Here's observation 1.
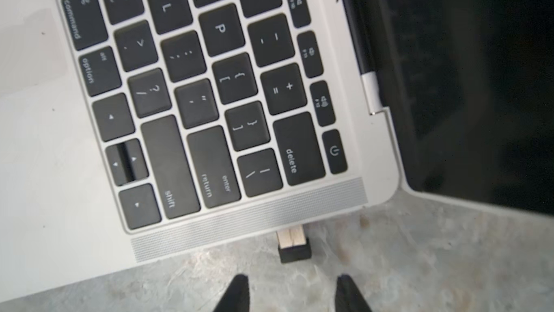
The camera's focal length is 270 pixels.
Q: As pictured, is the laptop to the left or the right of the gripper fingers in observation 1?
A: Left.
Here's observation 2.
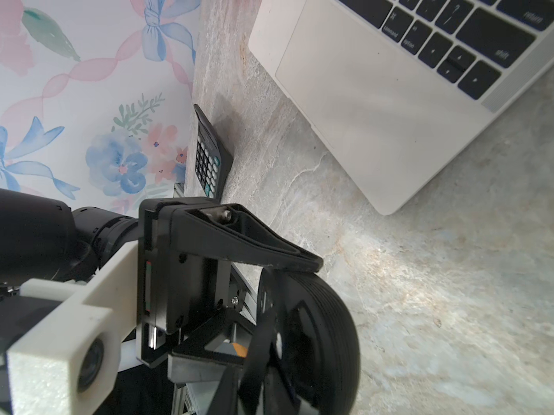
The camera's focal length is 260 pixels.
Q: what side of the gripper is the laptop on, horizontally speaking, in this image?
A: Right.
